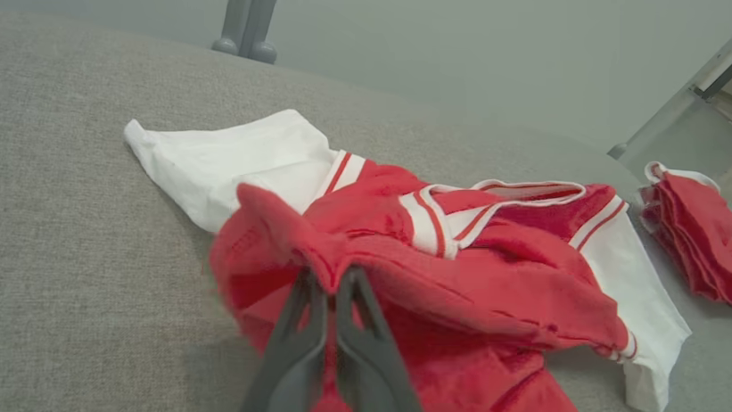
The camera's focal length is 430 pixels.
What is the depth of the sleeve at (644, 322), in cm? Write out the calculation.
True size ≈ 12.8 cm
Opposite edges: (612, 218), (668, 397)
Size in pixels = sqrt((668 - 612)^2 + (397 - 218)^2) = 188 px
Depth = focal length * true size / size in pixels = 430 * 12.8 / 188 = 29.3 cm
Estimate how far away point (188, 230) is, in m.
0.228
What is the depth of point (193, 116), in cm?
29.2
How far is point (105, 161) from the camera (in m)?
0.238
